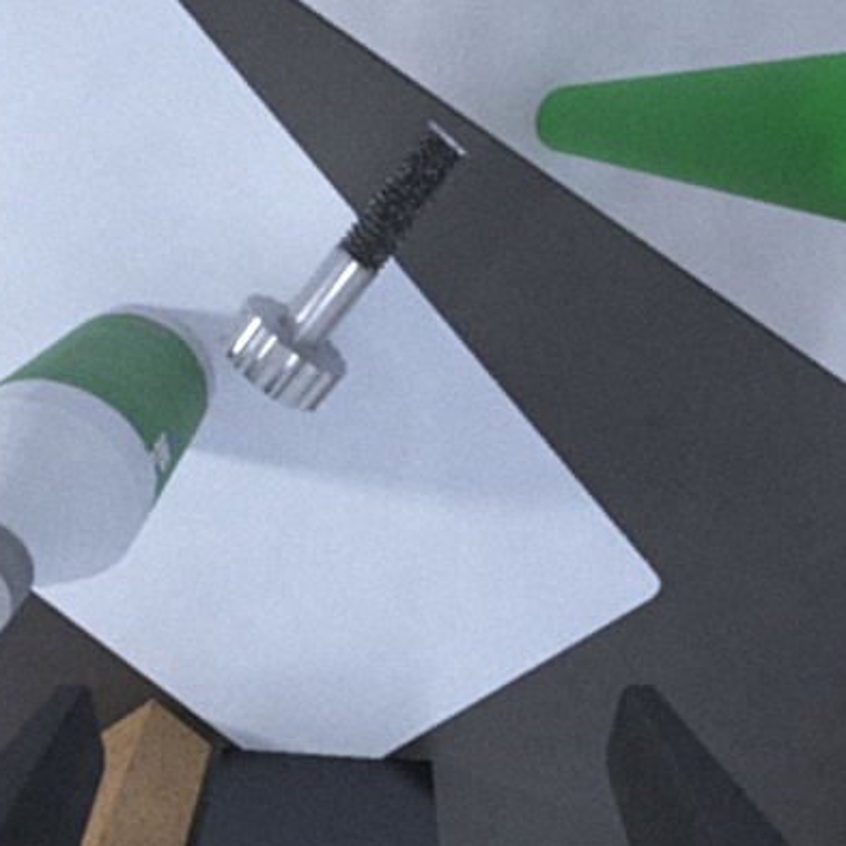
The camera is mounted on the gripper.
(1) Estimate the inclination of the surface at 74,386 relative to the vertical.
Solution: 0 degrees
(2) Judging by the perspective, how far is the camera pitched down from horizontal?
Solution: 66 degrees
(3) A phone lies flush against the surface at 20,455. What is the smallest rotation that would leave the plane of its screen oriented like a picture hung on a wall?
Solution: 32 degrees
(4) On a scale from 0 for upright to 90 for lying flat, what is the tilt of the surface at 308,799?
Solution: 0 degrees
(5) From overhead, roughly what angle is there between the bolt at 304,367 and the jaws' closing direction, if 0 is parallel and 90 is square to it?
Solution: 52 degrees
